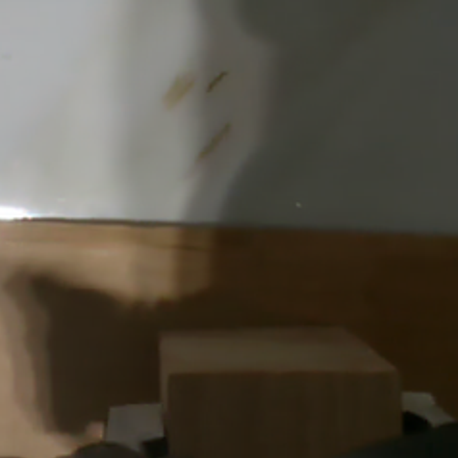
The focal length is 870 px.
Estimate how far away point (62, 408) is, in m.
0.235
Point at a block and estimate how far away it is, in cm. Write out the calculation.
Pixel: (279, 395)
Edges: (166, 413), (399, 403)
Span in the image = √((399 − 166)² + (413 − 403)²) = 233 px
Physical span ≈ 4.1 cm
Distance = focal length × physical span ÷ span in the image = 870 × 4.1 ÷ 233 = 15.3 cm
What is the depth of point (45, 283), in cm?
23.3
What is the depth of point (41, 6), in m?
0.231
